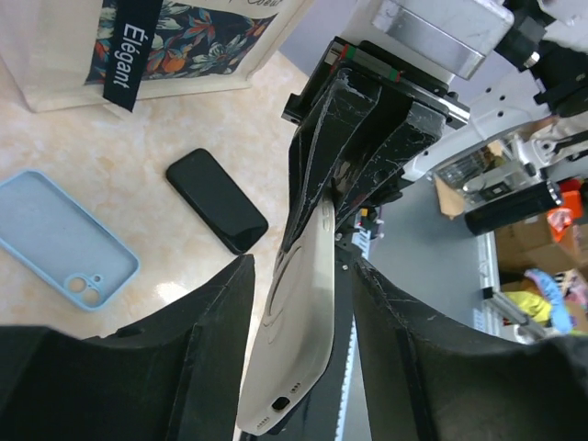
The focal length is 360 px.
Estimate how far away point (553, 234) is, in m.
2.49
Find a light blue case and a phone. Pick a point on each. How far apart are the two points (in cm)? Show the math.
Light blue case: pixel (48, 231), depth ≈ 35.6 cm
Phone: pixel (198, 178), depth ≈ 48.2 cm
Gap in the image plane ≈ 13.6 cm
Depth gap = 48.2 − 35.6 = 12.6 cm
Straight-line distance = √(gap in the image plane² + depth gap²) = √(13.6² + 12.6²) = 18.5 cm
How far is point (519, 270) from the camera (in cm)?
269.3
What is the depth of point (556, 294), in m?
2.50
